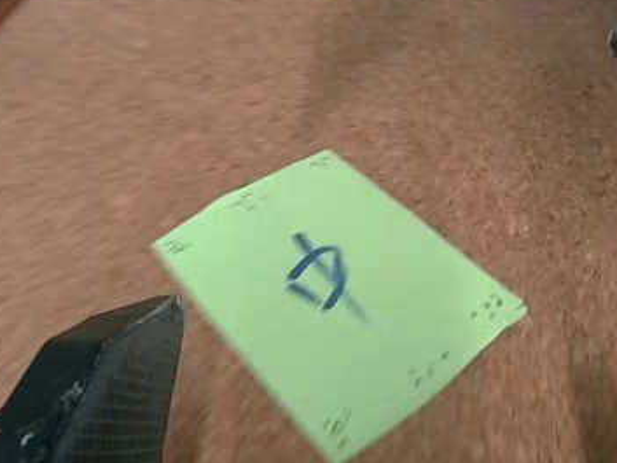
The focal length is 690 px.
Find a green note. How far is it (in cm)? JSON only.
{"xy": [348, 304], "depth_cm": 15.1}
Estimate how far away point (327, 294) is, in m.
0.154
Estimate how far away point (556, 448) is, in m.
0.125
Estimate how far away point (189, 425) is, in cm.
13.6
